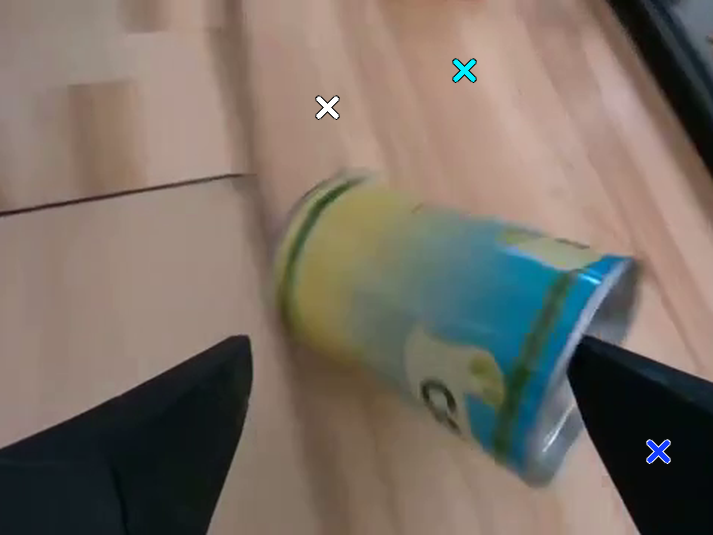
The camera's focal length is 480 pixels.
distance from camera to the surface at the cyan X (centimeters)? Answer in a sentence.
The camera is 27.6 centimeters from the surface at the cyan X.
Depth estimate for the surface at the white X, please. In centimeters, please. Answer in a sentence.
It's about 25.5 centimeters away.
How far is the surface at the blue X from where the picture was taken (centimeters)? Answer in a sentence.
It's 7.7 centimeters away.
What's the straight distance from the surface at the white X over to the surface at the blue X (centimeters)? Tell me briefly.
About 22.1 centimeters apart.
